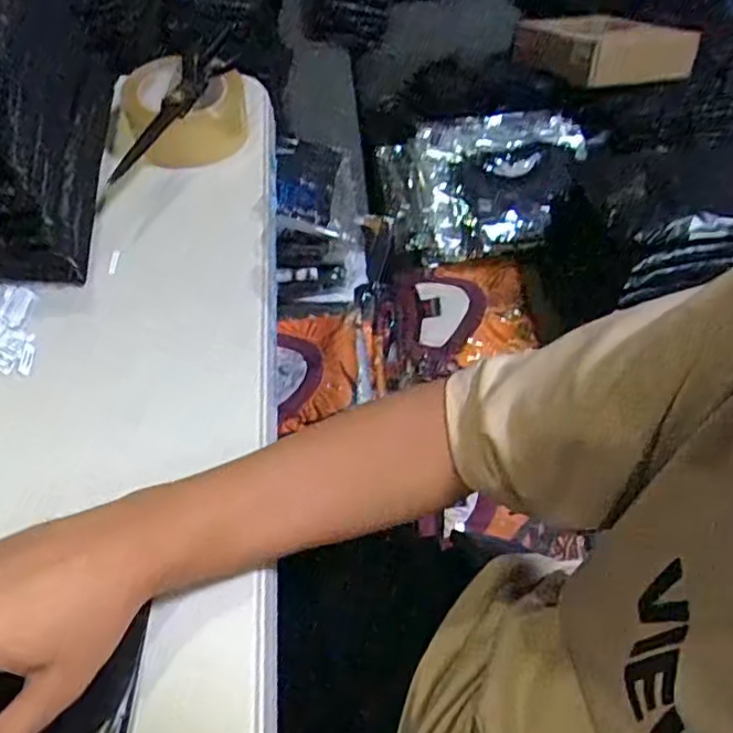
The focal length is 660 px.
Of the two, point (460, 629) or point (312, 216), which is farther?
point (312, 216)

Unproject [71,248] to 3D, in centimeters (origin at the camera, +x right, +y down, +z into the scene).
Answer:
(-23.9, -9.5, 53.8)

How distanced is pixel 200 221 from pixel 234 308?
0.096 m

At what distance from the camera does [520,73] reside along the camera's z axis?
4.511 feet

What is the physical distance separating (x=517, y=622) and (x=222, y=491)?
243mm

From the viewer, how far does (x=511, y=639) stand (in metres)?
0.468

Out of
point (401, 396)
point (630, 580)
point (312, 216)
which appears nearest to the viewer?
point (630, 580)

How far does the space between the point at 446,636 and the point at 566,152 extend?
796 millimetres

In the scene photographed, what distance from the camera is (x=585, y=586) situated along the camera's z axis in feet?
1.408

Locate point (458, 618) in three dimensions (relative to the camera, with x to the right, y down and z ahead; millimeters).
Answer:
(77, 210, 553)

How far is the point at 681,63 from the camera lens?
119.2cm

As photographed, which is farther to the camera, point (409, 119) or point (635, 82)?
point (409, 119)

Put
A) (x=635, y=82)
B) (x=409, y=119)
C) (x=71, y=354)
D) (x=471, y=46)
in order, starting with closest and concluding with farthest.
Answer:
(x=71, y=354)
(x=635, y=82)
(x=471, y=46)
(x=409, y=119)

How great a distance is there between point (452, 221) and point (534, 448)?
67.7 cm

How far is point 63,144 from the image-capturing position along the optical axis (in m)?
0.562

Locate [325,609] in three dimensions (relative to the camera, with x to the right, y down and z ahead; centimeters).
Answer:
(-3.5, 20.8, 56.7)

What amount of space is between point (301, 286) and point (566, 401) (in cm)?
60.7

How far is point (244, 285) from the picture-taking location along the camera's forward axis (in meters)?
0.557

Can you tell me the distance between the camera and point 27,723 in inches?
12.79

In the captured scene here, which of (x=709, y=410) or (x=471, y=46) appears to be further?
(x=471, y=46)

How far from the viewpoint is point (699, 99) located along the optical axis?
117.6 centimetres

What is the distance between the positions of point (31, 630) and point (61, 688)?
0.034m

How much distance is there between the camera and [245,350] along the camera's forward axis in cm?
53.9
